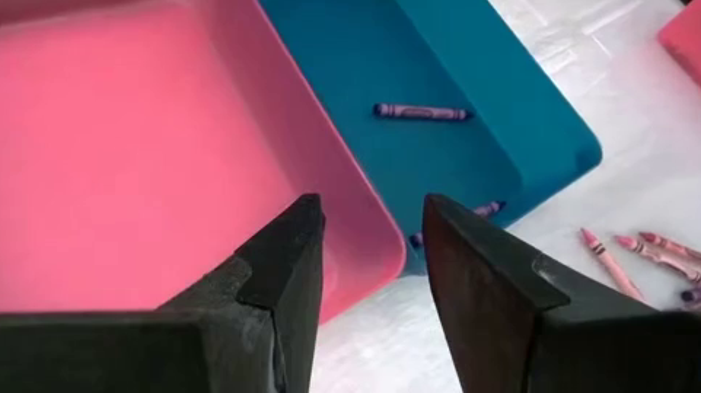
How far away along the pointing direction is the blue tray seen at x=398, y=37 from the gripper fingertips (centimetres)?
32.5 cm
Sideways adjustment for the blue tray seen at x=398, y=37 (centimetres)?
right by 5.0 cm
Tell me the sideways distance I'd have to cover to line up with the pink tray seen at x=94, y=114. Use centimetres.
left by 14.8 cm
Does the TCP fall short of the pink tray seen at x=94, y=114 after 12 cm along its heading? Reply YES or NO.
YES
